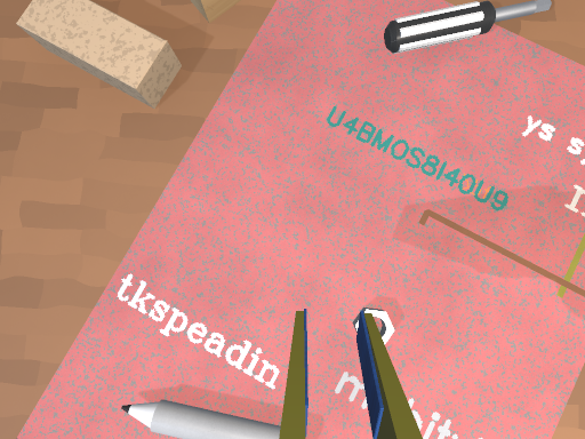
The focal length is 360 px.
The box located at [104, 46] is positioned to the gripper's left.
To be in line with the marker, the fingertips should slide 2.6 in left.
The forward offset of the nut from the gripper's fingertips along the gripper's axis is 1.8 in.
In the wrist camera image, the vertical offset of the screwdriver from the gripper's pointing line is 4.0 in up.
